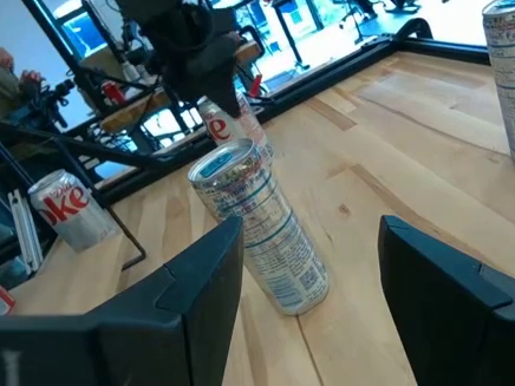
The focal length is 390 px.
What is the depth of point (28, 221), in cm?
61.1
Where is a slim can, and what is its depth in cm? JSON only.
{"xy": [64, 203], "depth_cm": 49.8}
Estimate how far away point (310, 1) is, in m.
3.379
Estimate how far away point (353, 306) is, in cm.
28.7
